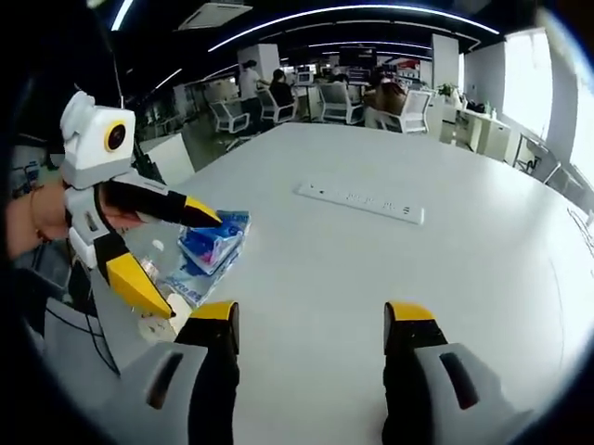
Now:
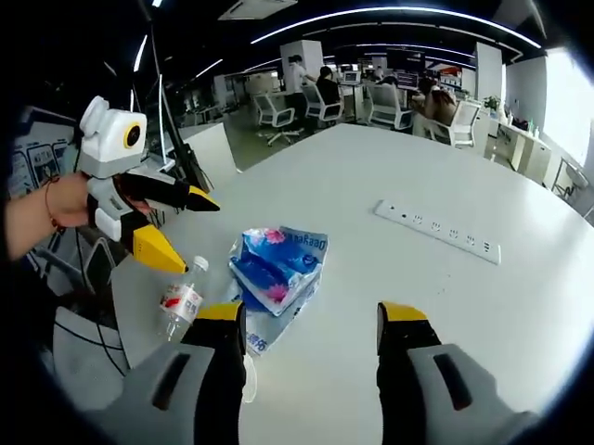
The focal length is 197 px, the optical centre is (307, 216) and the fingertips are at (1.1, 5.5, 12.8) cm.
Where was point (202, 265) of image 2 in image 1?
[159, 246]
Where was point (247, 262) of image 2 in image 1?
[190, 238]
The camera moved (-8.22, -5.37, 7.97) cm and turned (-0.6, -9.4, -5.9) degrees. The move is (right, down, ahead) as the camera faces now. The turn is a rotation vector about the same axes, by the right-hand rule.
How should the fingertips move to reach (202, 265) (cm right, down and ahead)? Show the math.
Match in image 1: (159, 246)
Lens distortion: too large to triangulate
Estimated depth ≈ 29.4 cm
Right of the camera ≈ -17.8 cm
Down from the camera ≈ 8.4 cm
Offset = (right, down, depth) - fingertips = (-17.8, 8.4, 29.4) - (1.1, 5.5, 12.8) = (-18.9, 2.9, 16.6) cm
Would the fingertips close on that exact spot? no
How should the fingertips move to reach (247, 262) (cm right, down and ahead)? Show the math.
Match in image 1: (190, 238)
Lens distortion: large, but it mostly cancels out here
Without the rotation = (190, 238) rotated by (0.6, 9.4, 5.9) degrees = (229, 225)
Parallax in y = 225 - 262 = -37 px
Pixels from centre = 225 - 216 = 9 px
Depth = (focal length * move down - pixels from centre * move ahead) / parallax = (197 * (-5.37) - 9 * 7.97) / (-37) = (-1057.89 - 71.73) / (-37) = -1129.62 / (-37) = 30.5 cm
Right of the camera ≈ -9.8 cm
Down from the camera ≈ 7.6 cm
Offset = (right, down, depth) - fingertips = (-9.8, 7.6, 30.5) - (1.1, 5.5, 12.8) = (-10.9, 2.1, 17.7) cm
Would the fingertips close on that exact spot? no
